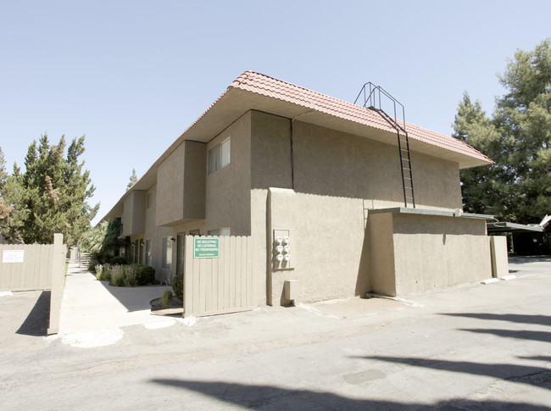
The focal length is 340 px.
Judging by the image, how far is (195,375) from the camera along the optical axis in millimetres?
4742

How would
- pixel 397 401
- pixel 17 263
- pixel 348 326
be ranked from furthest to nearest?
pixel 17 263 > pixel 348 326 > pixel 397 401

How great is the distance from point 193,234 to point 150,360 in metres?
8.39

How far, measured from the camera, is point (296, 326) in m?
7.49

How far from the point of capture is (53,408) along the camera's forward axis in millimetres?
3836

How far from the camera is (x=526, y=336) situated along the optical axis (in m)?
6.25

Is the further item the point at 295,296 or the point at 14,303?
the point at 14,303

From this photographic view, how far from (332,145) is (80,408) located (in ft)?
31.5

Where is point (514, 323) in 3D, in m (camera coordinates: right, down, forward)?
(5.11, 2.52, 7.20)

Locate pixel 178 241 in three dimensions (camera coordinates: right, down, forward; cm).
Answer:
(-453, 166, 1570)

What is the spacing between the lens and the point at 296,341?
6.38 m

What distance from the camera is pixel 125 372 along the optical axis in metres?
4.93

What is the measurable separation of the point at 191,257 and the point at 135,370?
3.33 meters

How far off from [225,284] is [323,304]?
10.2 ft

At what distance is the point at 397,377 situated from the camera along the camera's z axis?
14.6ft

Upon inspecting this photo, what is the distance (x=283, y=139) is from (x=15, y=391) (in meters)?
8.22

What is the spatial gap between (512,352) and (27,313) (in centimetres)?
1187

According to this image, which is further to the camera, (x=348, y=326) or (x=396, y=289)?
(x=396, y=289)

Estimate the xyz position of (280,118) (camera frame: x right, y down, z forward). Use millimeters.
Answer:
(143, -2671, 10289)

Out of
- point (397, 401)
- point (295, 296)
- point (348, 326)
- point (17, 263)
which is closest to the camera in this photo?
point (397, 401)

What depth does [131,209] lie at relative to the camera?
2197cm

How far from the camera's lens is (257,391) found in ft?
13.7

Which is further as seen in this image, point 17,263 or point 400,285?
point 17,263
